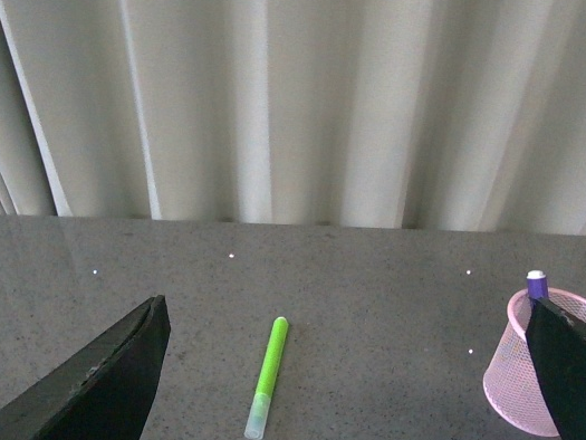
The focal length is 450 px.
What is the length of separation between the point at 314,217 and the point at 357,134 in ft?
0.485

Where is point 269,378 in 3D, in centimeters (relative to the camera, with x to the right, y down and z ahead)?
(-2.2, 14.6, 41.0)

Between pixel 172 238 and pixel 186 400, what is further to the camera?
pixel 172 238

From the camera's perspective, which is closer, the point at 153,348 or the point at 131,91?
the point at 153,348

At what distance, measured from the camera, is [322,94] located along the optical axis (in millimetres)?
567

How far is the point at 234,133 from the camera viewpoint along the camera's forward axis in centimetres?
60.5

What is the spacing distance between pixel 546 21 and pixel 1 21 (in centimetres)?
59.6

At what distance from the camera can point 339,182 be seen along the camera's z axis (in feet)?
2.133

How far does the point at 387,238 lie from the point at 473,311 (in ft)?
0.547

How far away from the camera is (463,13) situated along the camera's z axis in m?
0.527

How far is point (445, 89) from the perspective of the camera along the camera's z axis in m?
0.585

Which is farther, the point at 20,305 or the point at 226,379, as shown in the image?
the point at 20,305

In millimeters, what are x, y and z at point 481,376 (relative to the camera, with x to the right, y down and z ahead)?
(184, 153, 428)

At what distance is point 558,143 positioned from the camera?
61.0 cm

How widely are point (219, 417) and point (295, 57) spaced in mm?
395

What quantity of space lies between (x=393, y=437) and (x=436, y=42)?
429 mm

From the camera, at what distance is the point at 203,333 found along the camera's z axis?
467 millimetres

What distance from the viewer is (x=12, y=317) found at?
0.481 m

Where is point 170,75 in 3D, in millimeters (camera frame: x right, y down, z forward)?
(-149, -175, 543)

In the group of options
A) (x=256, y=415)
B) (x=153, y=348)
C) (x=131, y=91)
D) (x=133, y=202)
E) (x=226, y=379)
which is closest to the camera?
(x=153, y=348)

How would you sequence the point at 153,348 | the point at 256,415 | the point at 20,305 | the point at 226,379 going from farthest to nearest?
the point at 20,305, the point at 226,379, the point at 256,415, the point at 153,348

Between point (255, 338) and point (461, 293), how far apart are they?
25.6 cm

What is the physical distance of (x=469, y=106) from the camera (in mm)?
577
